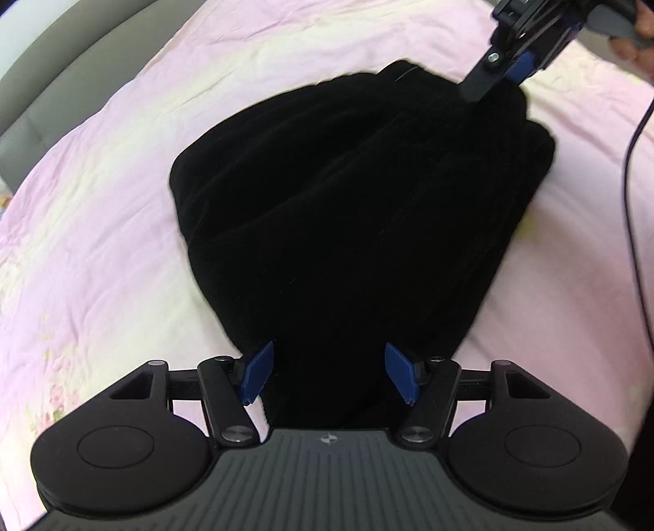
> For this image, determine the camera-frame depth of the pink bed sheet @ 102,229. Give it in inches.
The pink bed sheet @ 102,229 sits about 13.8 inches away.
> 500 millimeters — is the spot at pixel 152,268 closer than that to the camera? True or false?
true
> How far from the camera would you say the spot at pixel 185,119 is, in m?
0.425 meters, roughly.
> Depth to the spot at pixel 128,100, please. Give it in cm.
The camera is 57.3 centimeters from the spot at pixel 128,100.
